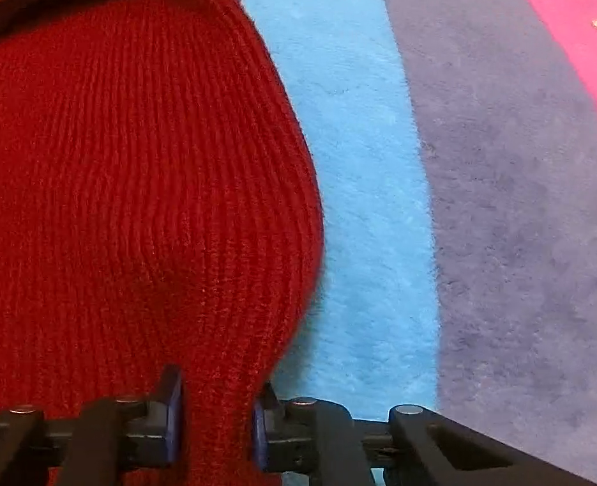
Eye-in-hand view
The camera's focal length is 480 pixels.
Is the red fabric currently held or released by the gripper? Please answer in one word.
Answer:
Held
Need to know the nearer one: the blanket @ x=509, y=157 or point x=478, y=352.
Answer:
point x=478, y=352
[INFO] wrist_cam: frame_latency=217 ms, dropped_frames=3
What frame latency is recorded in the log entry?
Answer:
217 ms
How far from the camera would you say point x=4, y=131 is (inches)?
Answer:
9.4
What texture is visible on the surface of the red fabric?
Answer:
A ribbed knit texture
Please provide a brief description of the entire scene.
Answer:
A red ribbed knit item occupies the left side of the view, with part of it between the dark jaws of a gripper at the bottom. Beneath it lies a soft-looking surface with broad bands of light blue and greyish purple, and a pink area appears in the upper right corner.
